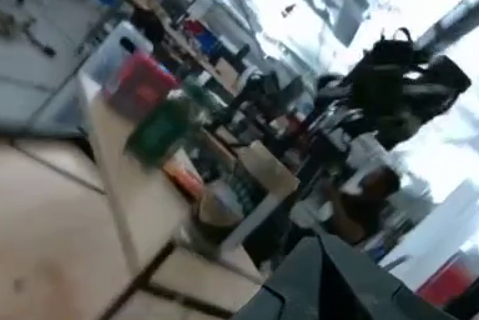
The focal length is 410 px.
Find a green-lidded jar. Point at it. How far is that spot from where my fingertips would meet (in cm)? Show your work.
Where the fingertips would meet: pixel (313, 254), depth ≈ 11.0 cm
Green-lidded jar: pixel (157, 136), depth ≈ 43.2 cm
Ahead = object depth - fingertip depth = 43.2 - 11.0 = 32.2 cm
Right of the fingertips ≈ -13.6 cm
Down from the fingertips ≈ -6.9 cm
Straight-line distance = sqrt(ahead^2 + right^2 + down^2) = sqrt(32.2^2 + (-13.6)^2 + (-6.9)^2) = 35.6 cm
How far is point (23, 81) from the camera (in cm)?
294.0
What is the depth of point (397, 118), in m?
0.55
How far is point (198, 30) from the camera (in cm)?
432.7
